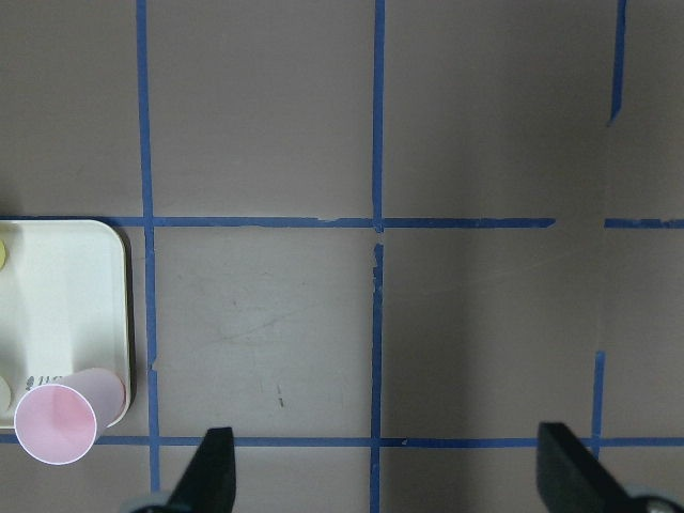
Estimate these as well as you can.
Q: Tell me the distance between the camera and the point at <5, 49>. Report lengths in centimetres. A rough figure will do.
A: 50
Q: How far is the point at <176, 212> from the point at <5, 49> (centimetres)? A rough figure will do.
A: 24
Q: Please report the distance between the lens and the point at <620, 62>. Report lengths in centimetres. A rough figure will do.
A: 50
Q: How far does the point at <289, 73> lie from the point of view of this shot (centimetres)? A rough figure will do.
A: 50
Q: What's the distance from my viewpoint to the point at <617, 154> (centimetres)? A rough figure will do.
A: 51
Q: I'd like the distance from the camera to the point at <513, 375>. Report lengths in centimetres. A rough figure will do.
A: 54
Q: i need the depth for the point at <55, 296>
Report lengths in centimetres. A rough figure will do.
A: 53
